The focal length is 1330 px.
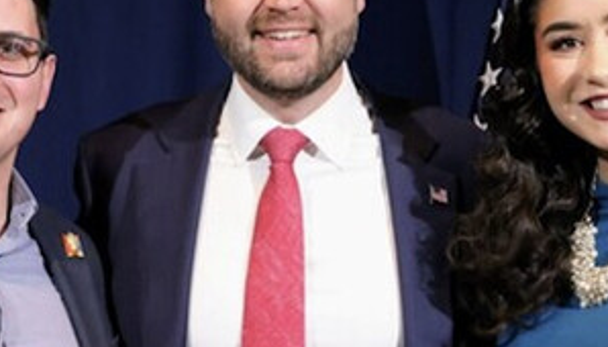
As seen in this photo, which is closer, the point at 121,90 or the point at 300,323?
the point at 300,323

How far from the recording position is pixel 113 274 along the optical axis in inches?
93.4

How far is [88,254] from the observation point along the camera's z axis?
2.27m

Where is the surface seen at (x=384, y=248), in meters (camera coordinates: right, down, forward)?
(0.14, 0.13, 2.31)

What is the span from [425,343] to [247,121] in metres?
0.52

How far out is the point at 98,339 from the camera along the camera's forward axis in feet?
6.97

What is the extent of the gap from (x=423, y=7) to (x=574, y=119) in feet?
4.12

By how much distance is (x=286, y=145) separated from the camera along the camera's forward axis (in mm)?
2328

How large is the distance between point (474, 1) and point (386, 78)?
275mm

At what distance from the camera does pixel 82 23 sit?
310 cm

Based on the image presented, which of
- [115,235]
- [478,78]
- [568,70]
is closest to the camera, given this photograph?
[568,70]

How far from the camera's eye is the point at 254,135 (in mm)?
2374

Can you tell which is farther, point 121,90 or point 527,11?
point 121,90

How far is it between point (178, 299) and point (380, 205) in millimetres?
392

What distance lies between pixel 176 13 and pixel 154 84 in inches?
6.9

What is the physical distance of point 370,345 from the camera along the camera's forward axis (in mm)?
2247

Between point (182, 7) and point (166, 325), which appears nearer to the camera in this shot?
point (166, 325)

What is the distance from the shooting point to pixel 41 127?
3.10 metres

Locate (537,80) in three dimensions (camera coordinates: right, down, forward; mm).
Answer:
(374, -148, 2143)

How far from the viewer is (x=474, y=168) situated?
238 centimetres

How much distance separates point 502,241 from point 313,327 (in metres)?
0.36

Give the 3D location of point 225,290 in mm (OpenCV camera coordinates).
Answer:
(-136, 204, 2294)

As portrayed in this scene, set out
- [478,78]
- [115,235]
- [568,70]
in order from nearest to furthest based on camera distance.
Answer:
[568,70]
[115,235]
[478,78]
